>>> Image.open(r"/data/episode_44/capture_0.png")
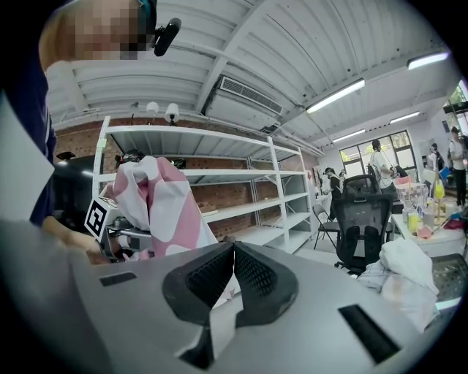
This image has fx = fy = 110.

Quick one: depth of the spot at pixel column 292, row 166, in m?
Roughly 2.96 metres
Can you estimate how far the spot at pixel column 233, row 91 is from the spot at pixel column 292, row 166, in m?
Roughly 2.51 metres
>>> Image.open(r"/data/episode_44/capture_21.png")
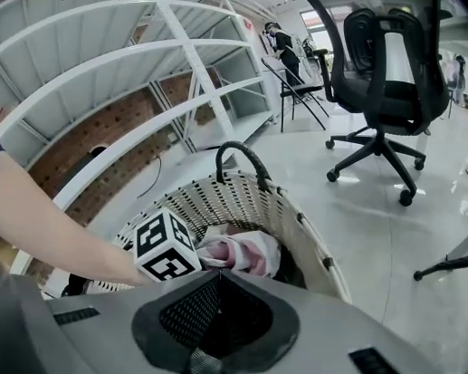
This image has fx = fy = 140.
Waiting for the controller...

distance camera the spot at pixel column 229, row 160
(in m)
Roughly 1.20 metres
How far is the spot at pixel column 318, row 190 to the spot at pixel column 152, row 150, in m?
Roughly 1.37 metres
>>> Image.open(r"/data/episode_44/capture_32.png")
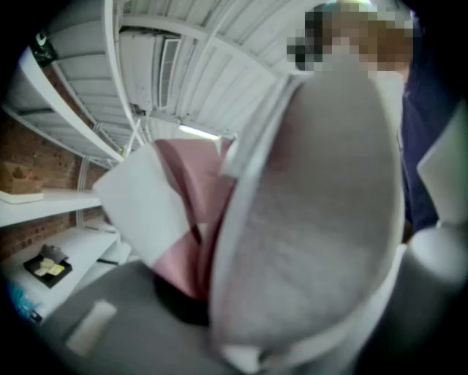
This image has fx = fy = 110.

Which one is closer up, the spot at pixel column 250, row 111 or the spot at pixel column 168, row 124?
The spot at pixel column 250, row 111
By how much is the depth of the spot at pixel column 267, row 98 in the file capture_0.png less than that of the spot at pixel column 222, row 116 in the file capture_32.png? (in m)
0.66 metres
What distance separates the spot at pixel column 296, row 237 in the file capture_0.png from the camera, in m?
Roughly 1.89 metres
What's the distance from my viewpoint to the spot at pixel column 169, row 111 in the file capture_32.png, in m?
Roughly 1.94 metres
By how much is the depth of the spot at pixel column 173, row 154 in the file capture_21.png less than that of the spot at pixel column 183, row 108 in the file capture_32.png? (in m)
0.53 metres
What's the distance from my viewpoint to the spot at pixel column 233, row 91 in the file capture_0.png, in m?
Roughly 1.25 metres
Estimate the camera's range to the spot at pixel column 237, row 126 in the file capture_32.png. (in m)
Roughly 2.47 metres
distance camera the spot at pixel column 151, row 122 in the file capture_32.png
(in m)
Roughly 2.23 metres
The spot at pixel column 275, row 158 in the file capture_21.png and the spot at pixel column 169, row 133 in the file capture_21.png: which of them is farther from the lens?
The spot at pixel column 169, row 133 in the file capture_21.png
